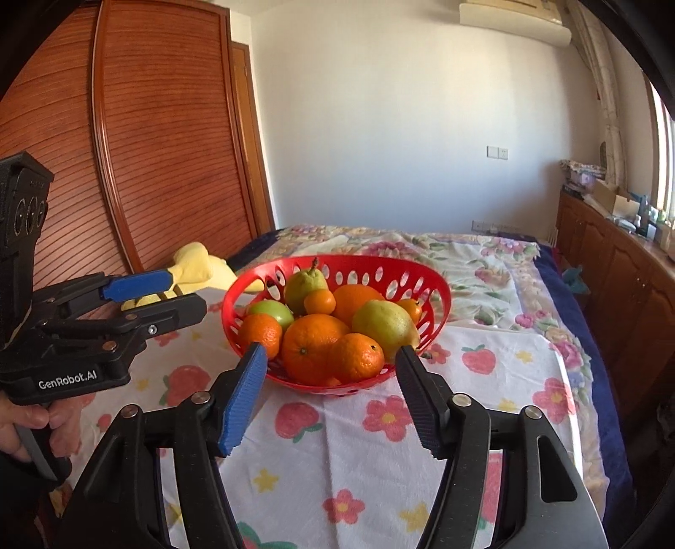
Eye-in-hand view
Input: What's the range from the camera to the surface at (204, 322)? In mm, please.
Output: Approx. 415 millimeters.
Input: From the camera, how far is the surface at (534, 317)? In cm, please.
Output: Approx. 66.5 centimeters.
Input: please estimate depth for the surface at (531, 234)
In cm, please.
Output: Approx. 163.3 centimeters.
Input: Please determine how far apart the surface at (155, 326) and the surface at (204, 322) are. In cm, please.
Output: Approx. 33.1 centimeters.
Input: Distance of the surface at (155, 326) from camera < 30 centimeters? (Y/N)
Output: Y.
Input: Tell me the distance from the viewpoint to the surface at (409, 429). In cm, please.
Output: Approx. 22.4 centimeters.
